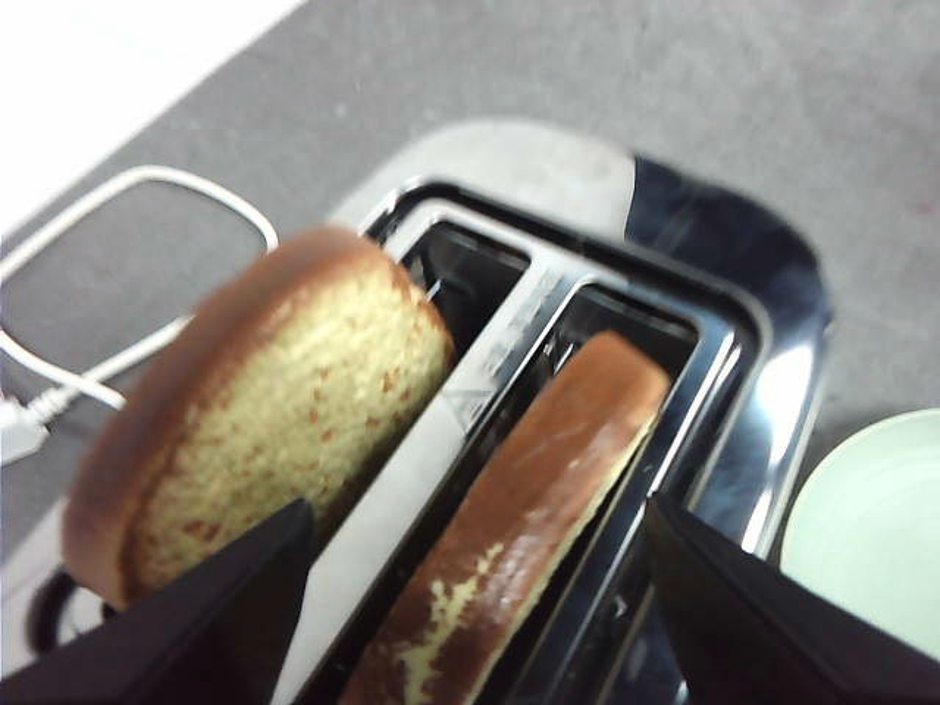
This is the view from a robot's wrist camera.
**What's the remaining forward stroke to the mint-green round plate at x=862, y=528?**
About 17.3 cm.

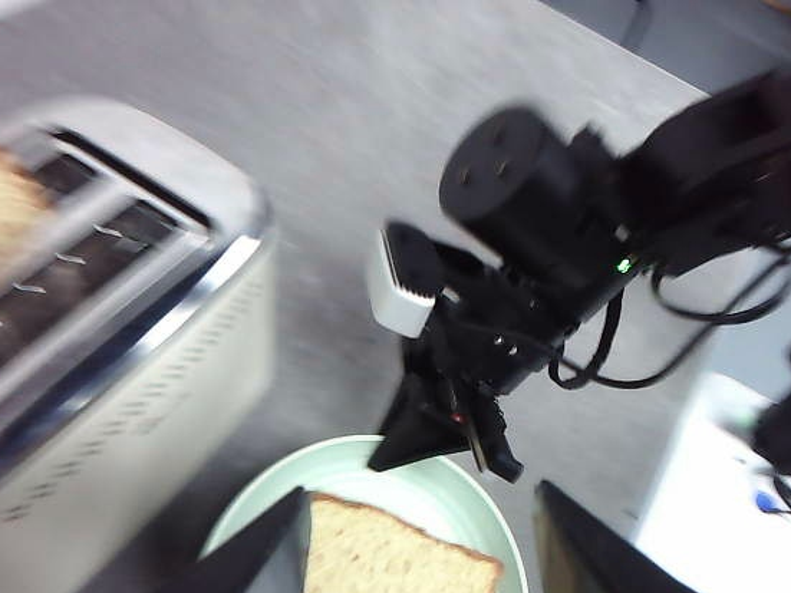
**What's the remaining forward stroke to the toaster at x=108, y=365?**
About 16.7 cm.

